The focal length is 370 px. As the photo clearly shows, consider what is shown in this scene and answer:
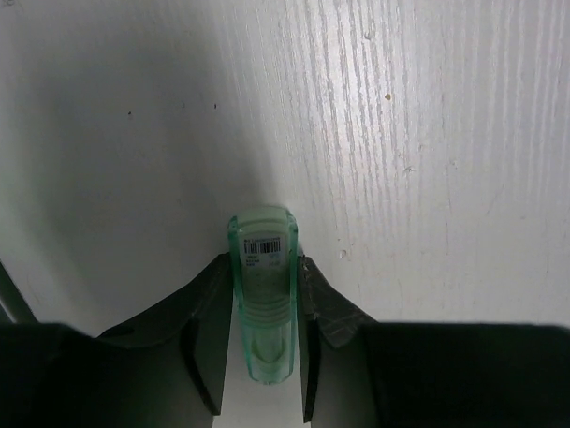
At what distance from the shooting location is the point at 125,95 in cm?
11.9

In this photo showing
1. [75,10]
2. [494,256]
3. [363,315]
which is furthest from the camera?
[494,256]

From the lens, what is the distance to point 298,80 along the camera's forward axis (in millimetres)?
122

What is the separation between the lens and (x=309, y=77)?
0.122 m

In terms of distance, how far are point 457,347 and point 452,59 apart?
119 millimetres

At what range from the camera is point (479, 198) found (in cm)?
14.6

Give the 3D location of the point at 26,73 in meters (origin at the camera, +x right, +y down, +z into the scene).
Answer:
(-0.081, -0.044, 0.114)

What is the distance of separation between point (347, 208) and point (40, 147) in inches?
4.37

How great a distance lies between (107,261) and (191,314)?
2.95 inches

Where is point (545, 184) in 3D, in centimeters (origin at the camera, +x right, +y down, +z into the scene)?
(10.4, -1.2, 14.7)

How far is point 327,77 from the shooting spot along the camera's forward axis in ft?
0.403

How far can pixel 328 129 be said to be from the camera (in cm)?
13.0

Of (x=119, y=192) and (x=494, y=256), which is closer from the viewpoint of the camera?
(x=119, y=192)

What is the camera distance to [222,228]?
14.1 centimetres

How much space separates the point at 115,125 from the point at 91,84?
0.014 metres

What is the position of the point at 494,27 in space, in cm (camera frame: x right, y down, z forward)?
(6.9, -6.1, 12.2)

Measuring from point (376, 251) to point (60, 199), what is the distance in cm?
12.2

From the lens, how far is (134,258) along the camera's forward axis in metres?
0.142

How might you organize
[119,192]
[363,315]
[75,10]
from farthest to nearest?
[119,192]
[75,10]
[363,315]

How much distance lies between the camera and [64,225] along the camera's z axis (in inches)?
5.29

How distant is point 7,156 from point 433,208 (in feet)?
0.514

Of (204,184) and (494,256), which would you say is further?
(494,256)

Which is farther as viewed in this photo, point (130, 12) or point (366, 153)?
point (366, 153)
